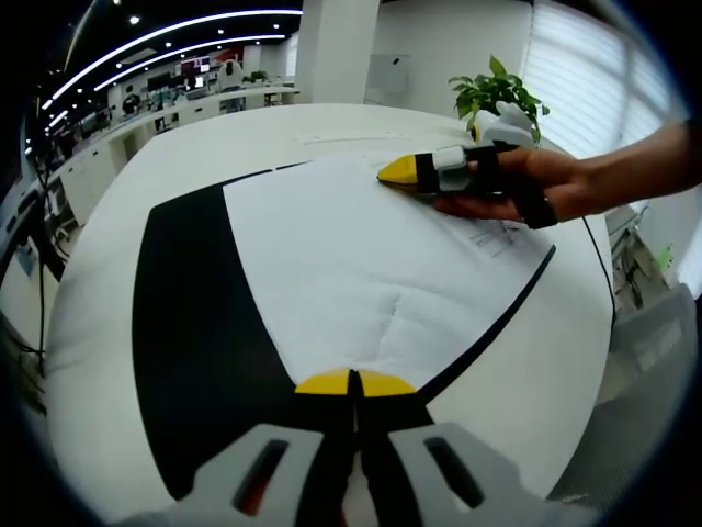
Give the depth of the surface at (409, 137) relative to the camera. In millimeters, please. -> It's about 517 mm away.
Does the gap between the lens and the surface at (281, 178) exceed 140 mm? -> Yes.
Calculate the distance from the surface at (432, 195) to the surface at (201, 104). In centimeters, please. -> approx 222.2 cm
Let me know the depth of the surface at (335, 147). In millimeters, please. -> The surface at (335, 147) sits about 387 mm away.
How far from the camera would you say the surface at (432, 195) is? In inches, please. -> That's 10.6 in.
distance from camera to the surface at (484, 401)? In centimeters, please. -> Looks like 11.3 cm.
